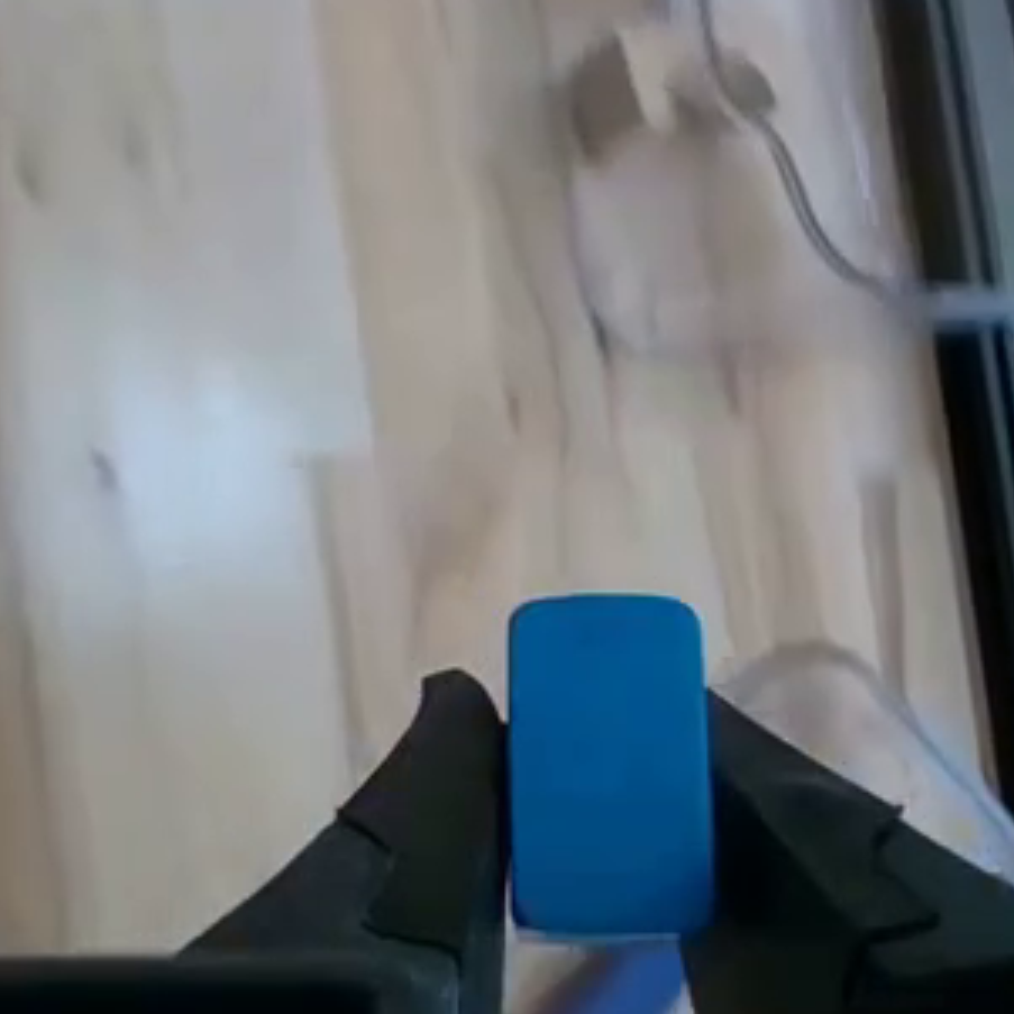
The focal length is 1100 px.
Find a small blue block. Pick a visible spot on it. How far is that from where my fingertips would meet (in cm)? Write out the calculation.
Where the fingertips would meet: at (587, 729), depth ~ 10.9 cm
Small blue block: at (611, 742), depth ~ 8.4 cm
Ahead = object depth - fingertip depth = 8.4 - 10.9 = -2.5 cm
Right of the fingertips ~ -0.1 cm
Down from the fingertips ~ -0.3 cm
Distance = sqrt(ahead**2 + right**2 + down**2) = sqrt((-2.5)**2 + (-0.1)**2 + (-0.3)**2) = 2.5 cm
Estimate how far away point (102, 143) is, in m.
0.280
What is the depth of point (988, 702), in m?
0.407
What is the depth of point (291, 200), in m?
0.301
